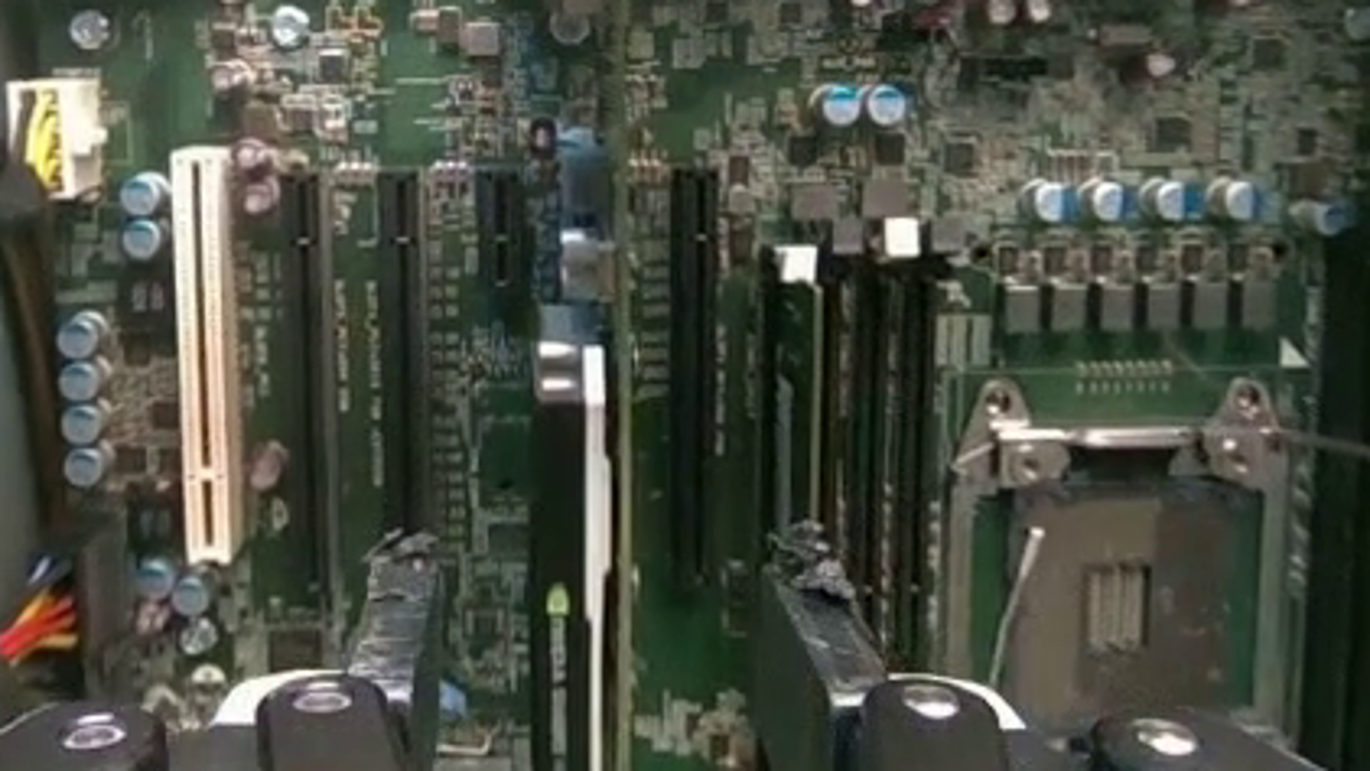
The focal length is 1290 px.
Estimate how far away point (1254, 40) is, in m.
0.273
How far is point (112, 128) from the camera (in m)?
0.269
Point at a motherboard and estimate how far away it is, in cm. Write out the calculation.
Position in the image: (880, 235)
Opposite edges: (77, 494), (1322, 322)
Size in the image = √((1322 - 77)² + (494 - 322)²) = 1257 px
True size ≈ 27.4 cm
Depth = focal length × true size / size in the image = 1290 × 27.4 / 1257 = 28.1 cm
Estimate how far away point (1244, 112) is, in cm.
27.5
